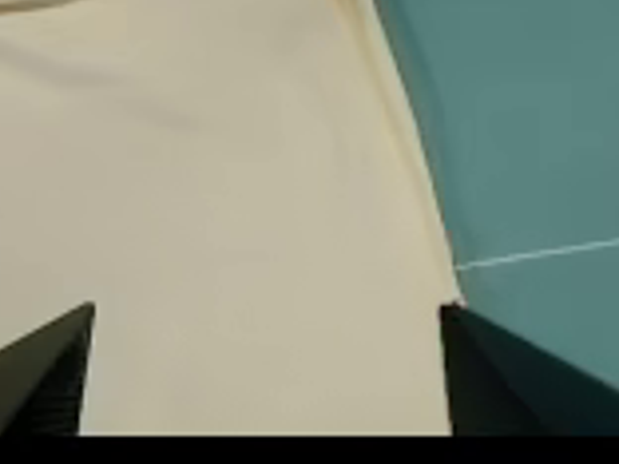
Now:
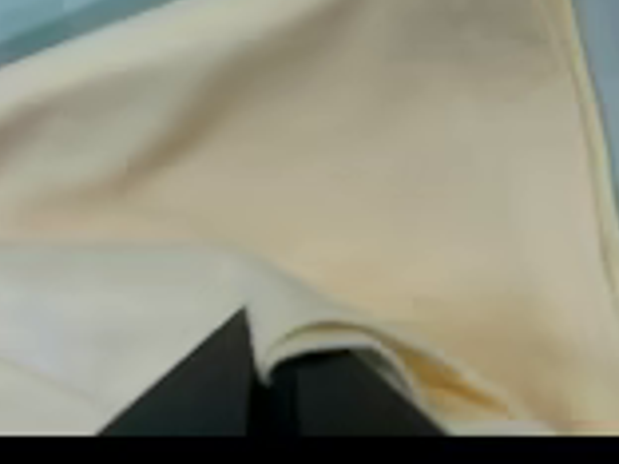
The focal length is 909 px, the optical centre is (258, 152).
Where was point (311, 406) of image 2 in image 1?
on the gripper
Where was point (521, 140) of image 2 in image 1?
out of view
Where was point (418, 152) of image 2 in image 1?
out of view
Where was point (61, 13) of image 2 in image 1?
out of view
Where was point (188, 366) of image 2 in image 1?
on the gripper
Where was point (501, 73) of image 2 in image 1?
out of view
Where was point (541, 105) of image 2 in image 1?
out of view
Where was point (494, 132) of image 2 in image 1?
out of view
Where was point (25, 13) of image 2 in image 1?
out of view
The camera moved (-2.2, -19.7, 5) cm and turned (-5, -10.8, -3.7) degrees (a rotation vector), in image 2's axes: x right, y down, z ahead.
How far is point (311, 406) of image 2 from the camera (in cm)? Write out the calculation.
Same point in image 1: it moves with the camera, so can't triangulate
Depth by eye: about 14.3 cm
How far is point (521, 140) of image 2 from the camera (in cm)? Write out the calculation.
Same point in image 1: out of view, so can't triangulate
Depth by eye: about 20.7 cm
